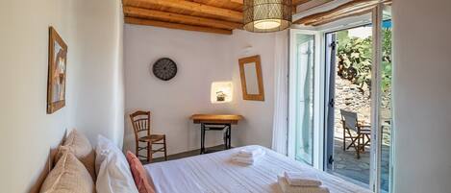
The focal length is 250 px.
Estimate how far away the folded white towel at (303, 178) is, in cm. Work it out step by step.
Opposite edges: (285, 179), (321, 180)
Actual size ≈ 24.5 cm
Size in the image = √((321 − 285)² + (180 − 179)²) = 36 px
Depth = focal length × actual size ÷ size in the image = 250 × 24.5 ÷ 36 = 170.1 cm
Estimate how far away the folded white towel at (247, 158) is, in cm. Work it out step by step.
Opposite edges: (231, 157), (263, 156)
Actual size ≈ 29.7 cm
Size in the image = √((263 − 231)² + (157 − 156)²) = 32 px
Depth = focal length × actual size ÷ size in the image = 250 × 29.7 ÷ 32 = 232.0 cm
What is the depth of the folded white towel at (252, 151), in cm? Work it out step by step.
Opposite edges: (237, 152), (263, 152)
Actual size ≈ 25.5 cm
Size in the image = 263 − 237 = 26 px
Depth = focal length × actual size ÷ size in the image = 250 × 25.5 ÷ 26 = 245.2 cm
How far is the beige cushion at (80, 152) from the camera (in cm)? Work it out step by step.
Opposite edges: (54, 157), (95, 176)
Actual size ≈ 30.6 cm
Size in the image = √((95 − 54)² + (176 − 157)²) = 45 px
Depth = focal length × actual size ÷ size in the image = 250 × 30.6 ÷ 45 = 170.0 cm
